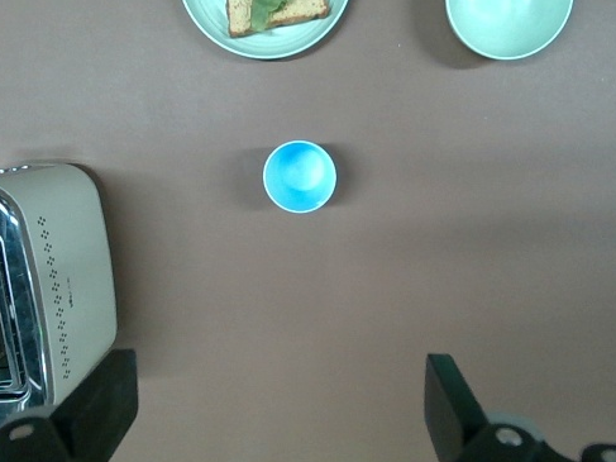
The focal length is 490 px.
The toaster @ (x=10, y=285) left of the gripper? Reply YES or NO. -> YES
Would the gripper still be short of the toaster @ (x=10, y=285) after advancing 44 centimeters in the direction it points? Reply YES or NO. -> NO
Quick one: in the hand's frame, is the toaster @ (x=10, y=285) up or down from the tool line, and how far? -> down: 4.4 centimeters
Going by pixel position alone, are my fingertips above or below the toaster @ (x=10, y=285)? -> below
